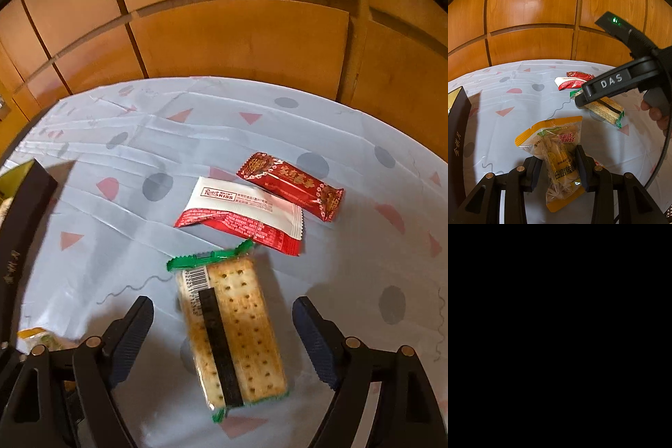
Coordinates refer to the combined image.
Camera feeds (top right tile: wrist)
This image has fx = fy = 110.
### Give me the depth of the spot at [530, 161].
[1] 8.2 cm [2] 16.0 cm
1

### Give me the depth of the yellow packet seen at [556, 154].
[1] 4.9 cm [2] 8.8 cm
2

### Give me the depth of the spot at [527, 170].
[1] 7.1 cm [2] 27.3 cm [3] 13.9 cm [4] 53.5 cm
1

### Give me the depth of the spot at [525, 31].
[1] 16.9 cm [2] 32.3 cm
2

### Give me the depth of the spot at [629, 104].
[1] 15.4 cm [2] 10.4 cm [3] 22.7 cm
3

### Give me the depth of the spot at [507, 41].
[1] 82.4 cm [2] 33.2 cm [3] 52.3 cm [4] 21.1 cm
2

